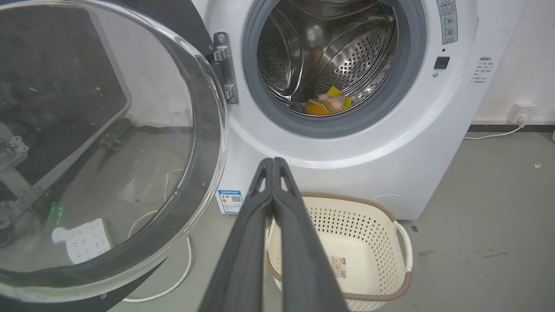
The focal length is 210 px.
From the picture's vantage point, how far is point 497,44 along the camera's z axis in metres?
0.336

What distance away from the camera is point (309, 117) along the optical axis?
0.506 m

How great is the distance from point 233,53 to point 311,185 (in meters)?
0.372

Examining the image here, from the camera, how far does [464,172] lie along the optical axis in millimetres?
801

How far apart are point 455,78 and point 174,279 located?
0.801 meters

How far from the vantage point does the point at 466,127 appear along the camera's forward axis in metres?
0.431

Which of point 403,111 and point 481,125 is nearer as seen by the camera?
point 403,111

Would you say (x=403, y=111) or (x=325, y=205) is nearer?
(x=403, y=111)

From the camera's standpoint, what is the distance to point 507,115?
0.949 meters

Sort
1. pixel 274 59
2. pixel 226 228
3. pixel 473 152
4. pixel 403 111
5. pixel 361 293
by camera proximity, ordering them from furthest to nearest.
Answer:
pixel 473 152, pixel 274 59, pixel 226 228, pixel 361 293, pixel 403 111

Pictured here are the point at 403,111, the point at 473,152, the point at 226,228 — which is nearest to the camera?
the point at 403,111

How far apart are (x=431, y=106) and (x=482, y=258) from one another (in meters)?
0.469

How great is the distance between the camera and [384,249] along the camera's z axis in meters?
0.514

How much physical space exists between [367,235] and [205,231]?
48.8 cm

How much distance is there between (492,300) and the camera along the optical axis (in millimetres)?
464

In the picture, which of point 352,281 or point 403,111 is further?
point 352,281

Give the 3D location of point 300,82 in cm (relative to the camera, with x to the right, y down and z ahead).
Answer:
(9.2, -26.3, 81.1)

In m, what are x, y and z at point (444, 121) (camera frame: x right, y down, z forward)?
(0.349, -0.061, 0.429)

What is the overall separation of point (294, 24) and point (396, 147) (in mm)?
510

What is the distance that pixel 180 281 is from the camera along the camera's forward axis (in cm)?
55.3

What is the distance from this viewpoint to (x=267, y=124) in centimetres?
49.4

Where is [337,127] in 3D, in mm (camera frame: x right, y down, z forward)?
(138, -54, 483)

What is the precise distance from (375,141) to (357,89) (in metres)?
0.270
